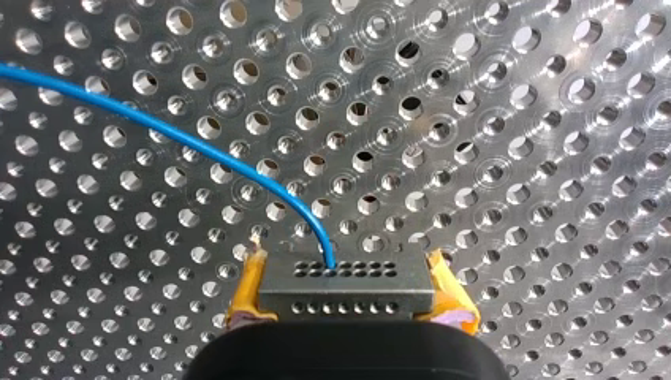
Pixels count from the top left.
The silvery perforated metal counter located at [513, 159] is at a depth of 0.186 meters.
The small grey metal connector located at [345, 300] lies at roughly 0.112 meters from the camera.
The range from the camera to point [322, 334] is 0.083 meters.
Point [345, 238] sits 0.211 meters from the camera.
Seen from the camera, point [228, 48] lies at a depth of 0.175 meters.
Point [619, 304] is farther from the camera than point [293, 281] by 0.100 meters.
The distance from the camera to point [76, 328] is 0.256 meters.
